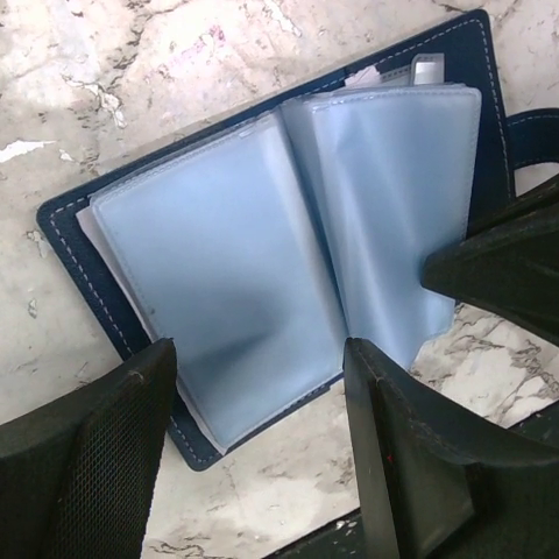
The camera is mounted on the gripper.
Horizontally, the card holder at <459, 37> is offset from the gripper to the right.
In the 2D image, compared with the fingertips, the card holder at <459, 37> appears higher.
